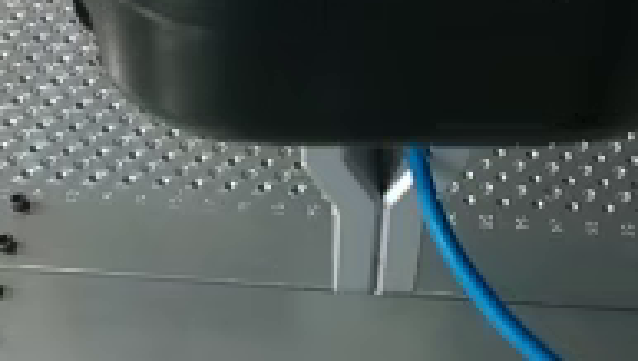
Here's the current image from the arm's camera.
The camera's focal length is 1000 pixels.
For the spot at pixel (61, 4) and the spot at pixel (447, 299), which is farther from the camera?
The spot at pixel (61, 4).

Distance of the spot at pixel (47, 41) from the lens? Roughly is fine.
668 mm.

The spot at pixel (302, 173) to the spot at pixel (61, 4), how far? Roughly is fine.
226 mm.

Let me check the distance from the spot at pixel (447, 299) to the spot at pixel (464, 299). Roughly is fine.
9 mm.

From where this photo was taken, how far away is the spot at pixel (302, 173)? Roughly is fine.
596 mm.

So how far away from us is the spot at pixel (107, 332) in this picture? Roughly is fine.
515 mm.

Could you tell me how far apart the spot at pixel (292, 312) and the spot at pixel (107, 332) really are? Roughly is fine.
97 mm.

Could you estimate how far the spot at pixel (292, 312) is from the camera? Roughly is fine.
528 mm.

